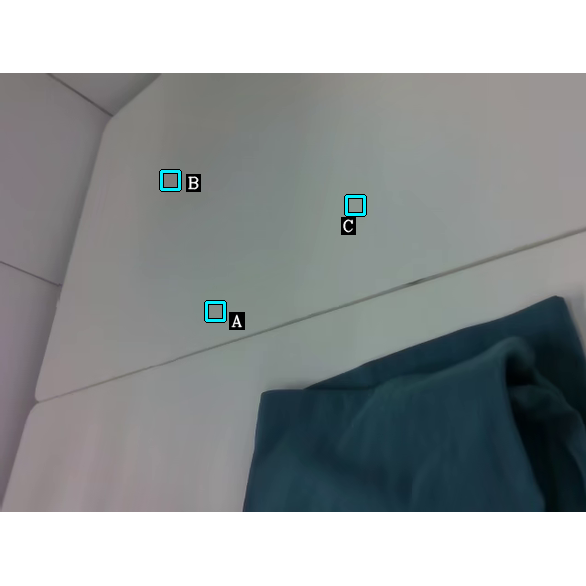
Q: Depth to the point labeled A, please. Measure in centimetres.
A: 62.5 centimeters
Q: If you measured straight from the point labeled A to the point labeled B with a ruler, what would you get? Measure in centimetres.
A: 30.3 centimeters
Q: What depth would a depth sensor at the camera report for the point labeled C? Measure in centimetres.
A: 53.0 centimeters
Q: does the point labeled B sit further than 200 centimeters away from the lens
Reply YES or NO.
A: NO
